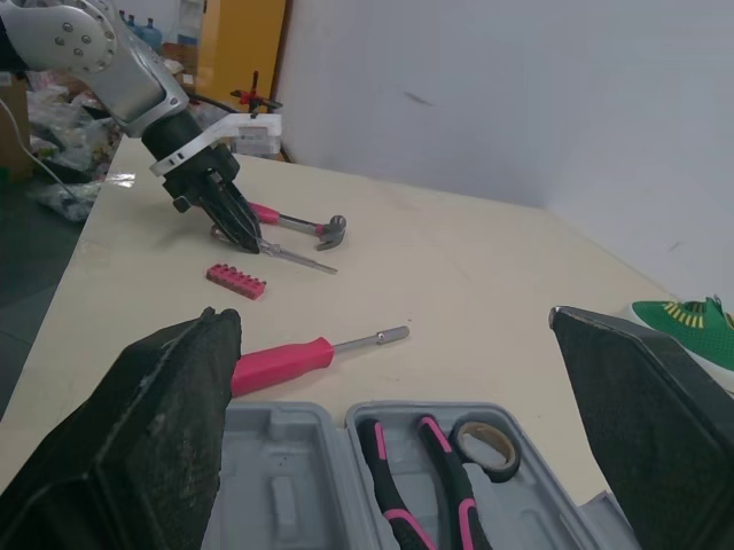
Point 290,474 appears at a camera distance of 226 millimetres.
Point 459,533 appears at a camera distance of 214 millimetres.
Point 395,431 appears at a camera distance of 263 millimetres.
Point 354,464 appears at a camera distance of 237 millimetres.
Point 123,96 appears at a camera distance of 355 millimetres.
